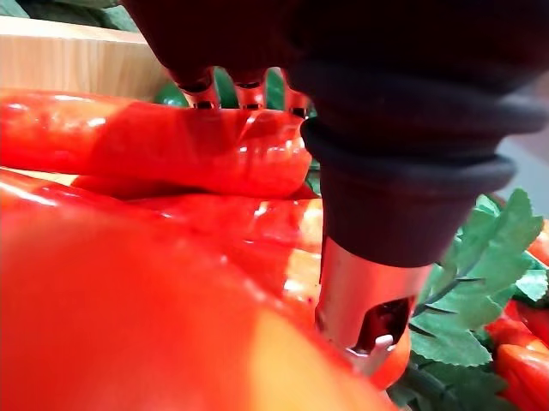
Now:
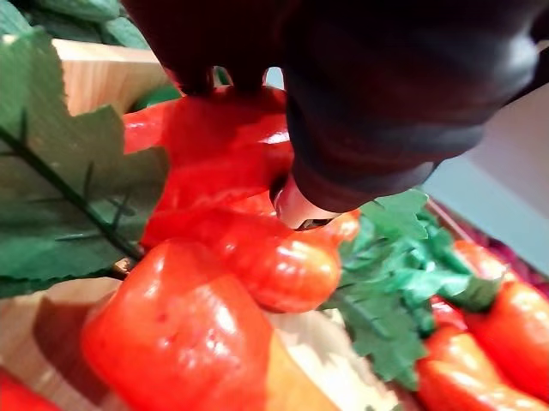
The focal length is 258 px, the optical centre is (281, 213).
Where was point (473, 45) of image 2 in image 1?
on the gripper
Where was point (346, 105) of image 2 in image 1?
on the gripper
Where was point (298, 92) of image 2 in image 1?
on the gripper
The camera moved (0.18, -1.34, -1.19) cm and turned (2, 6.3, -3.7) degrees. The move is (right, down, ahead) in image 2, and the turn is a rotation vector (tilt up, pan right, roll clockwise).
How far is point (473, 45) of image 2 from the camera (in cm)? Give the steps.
Same point in image 1: it moves with the camera, so can't triangulate
Estimated depth ≈ 4.2 cm
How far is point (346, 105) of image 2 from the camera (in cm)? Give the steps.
Same point in image 1: it moves with the camera, so can't triangulate
Estimated depth ≈ 5.6 cm
